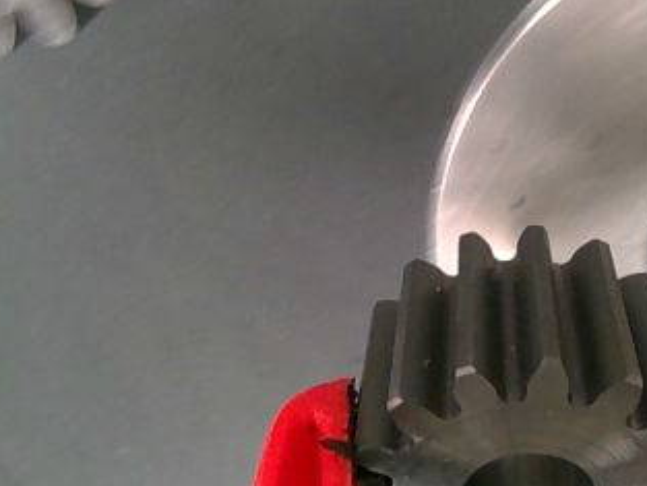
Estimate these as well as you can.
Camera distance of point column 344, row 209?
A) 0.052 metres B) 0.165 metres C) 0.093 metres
B
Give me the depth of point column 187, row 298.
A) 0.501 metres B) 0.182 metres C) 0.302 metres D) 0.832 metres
B
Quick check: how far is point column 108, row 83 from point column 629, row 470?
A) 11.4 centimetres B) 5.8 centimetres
A
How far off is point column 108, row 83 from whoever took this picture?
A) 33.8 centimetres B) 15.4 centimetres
B
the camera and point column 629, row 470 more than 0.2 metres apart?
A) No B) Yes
A
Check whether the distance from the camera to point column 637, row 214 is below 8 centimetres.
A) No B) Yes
A
